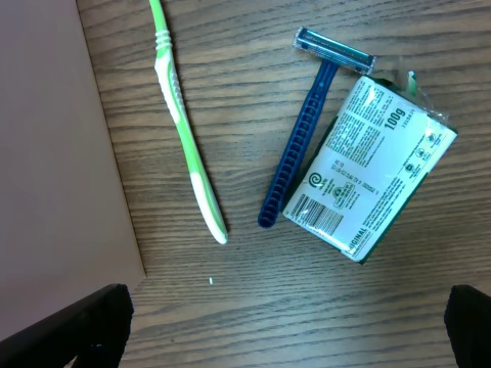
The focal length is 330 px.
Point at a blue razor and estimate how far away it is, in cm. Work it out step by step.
Position in the image: (338, 54)
Edges: (261, 227), (338, 42)
Apparent size = √((338 - 261)² + (227 - 42)²) = 200 px
True size ≈ 11.4 cm
Distance from the camera = focal length × true size / apparent size = 330 × 11.4 / 200 = 18.8 cm
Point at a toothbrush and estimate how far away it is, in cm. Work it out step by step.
Position in the image: (165, 62)
Edges: (155, 27), (217, 240)
Apparent size = √((217 - 155)² + (240 - 27)²) = 222 px
True size ≈ 13.0 cm
Distance from the camera = focal length × true size / apparent size = 330 × 13.0 / 222 = 19.3 cm
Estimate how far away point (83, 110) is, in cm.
19.0
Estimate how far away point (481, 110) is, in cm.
18.4
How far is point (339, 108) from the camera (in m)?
0.19
